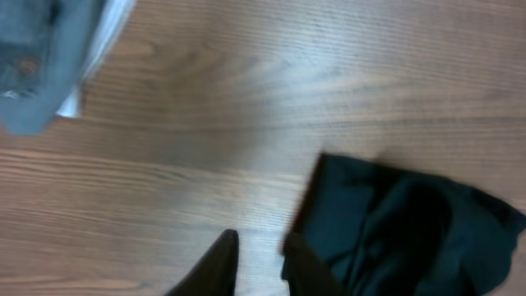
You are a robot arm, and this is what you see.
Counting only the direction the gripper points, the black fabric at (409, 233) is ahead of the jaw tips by 15.3 centimeters.
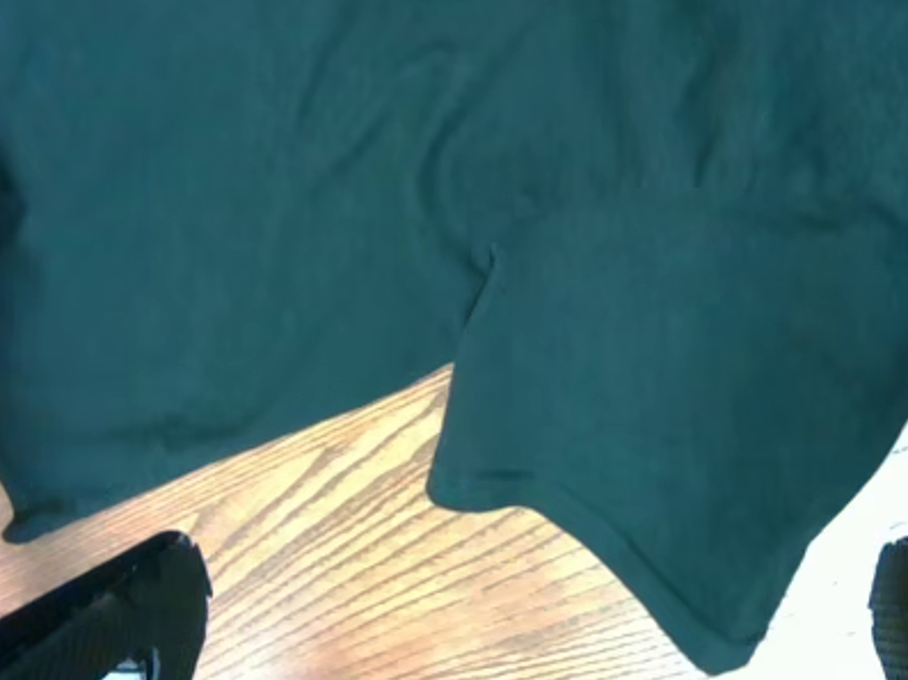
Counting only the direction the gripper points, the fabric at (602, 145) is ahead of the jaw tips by 18.1 centimeters.
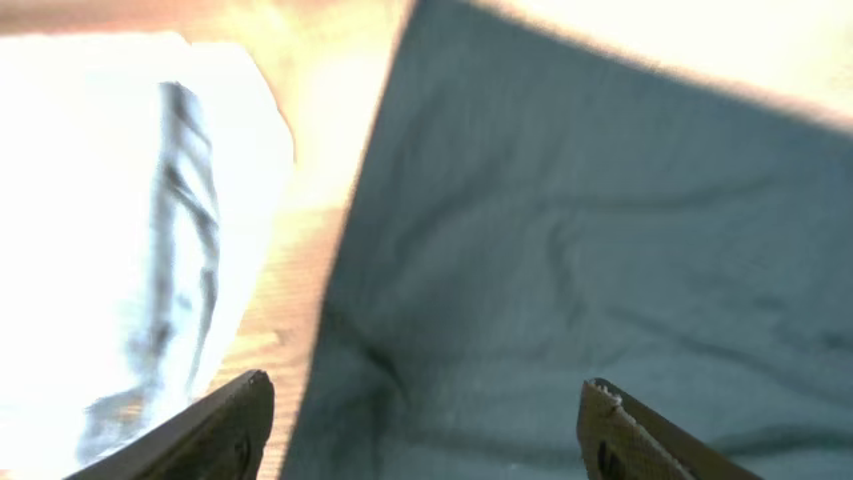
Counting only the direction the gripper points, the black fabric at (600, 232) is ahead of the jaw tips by 21.9 centimeters.
